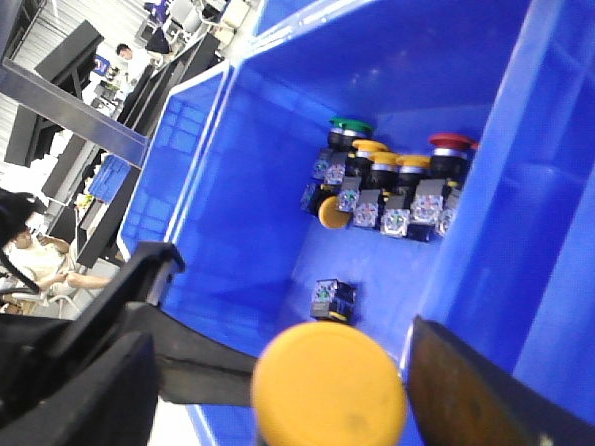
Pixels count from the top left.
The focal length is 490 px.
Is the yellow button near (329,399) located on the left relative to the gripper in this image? no
